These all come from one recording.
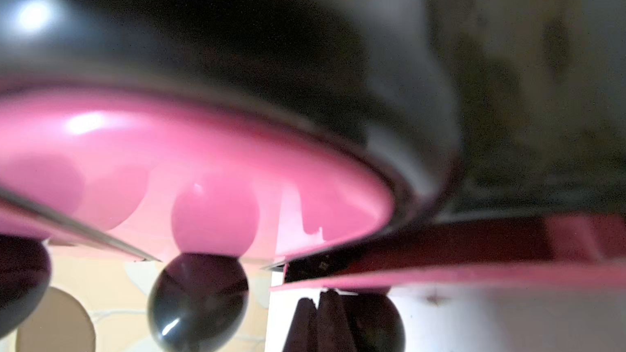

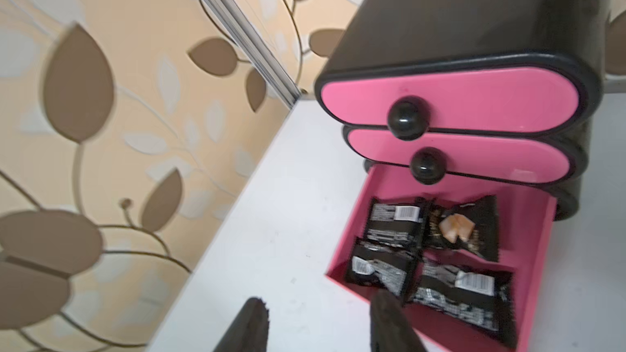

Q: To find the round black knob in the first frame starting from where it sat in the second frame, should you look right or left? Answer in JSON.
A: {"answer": "left"}
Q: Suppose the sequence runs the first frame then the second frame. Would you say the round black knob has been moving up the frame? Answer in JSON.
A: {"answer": "yes"}
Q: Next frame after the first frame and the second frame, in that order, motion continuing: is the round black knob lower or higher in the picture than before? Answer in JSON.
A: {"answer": "higher"}
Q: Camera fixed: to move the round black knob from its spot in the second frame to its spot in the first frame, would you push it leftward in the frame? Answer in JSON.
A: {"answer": "yes"}
